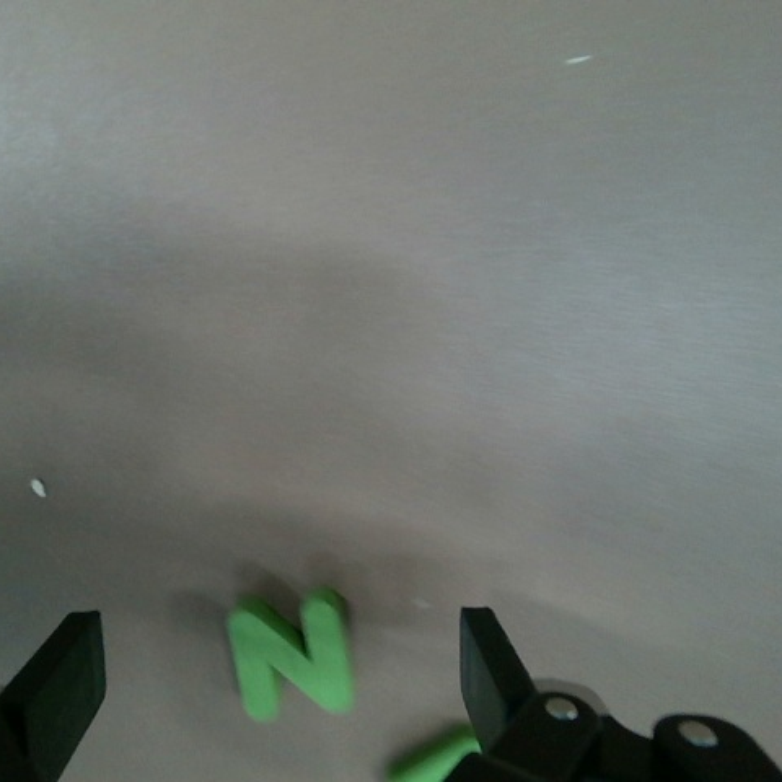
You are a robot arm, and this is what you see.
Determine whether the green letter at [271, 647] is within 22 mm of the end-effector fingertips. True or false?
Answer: true
